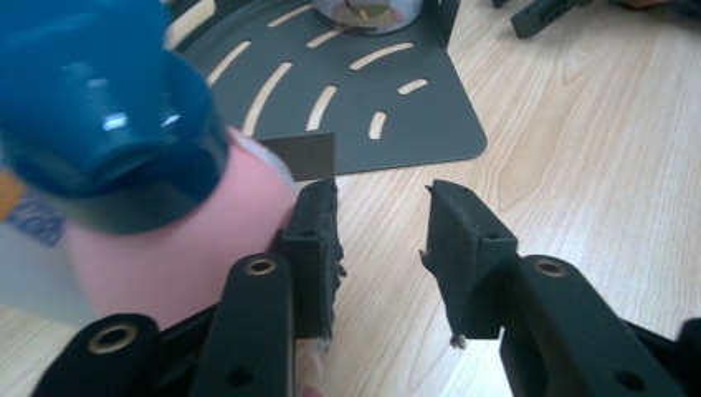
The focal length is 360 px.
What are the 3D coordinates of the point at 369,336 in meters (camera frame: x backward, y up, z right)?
(-0.168, -0.064, 0.009)

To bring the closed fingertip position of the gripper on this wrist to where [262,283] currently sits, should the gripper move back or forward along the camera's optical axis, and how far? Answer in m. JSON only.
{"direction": "back", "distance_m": 0.047}

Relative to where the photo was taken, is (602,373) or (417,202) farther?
(417,202)

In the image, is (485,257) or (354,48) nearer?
(485,257)

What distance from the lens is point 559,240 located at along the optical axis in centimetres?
19.6

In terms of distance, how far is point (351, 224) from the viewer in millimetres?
197

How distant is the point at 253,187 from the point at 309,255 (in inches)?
1.48

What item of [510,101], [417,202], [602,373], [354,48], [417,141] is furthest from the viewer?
[354,48]

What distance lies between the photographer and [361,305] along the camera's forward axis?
17.5 cm

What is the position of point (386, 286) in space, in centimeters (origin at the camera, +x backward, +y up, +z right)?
(-18.0, -4.4, 1.8)

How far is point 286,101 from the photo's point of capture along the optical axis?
0.240 metres

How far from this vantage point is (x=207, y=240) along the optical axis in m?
0.084

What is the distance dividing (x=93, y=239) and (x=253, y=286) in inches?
2.34

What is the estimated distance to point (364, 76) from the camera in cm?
25.4

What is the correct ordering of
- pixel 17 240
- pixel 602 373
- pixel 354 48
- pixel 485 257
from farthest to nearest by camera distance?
pixel 354 48 > pixel 17 240 > pixel 485 257 > pixel 602 373

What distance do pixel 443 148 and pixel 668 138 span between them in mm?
153

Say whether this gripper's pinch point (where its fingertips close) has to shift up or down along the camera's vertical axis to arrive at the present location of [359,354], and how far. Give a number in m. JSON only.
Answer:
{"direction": "down", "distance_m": 0.064}

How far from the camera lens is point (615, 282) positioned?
18.5cm

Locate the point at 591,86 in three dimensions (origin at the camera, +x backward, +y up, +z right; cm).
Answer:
(-25.8, 8.1, 17.4)

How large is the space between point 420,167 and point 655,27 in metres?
0.259

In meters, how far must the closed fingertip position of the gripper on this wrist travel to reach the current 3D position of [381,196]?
0.094

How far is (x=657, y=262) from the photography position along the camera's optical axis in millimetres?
191

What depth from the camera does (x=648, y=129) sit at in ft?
0.786

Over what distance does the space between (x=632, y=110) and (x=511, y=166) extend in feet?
0.360

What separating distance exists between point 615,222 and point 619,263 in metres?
0.026

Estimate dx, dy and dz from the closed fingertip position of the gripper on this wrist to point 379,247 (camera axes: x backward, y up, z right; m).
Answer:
(-0.077, -0.018, 0.006)
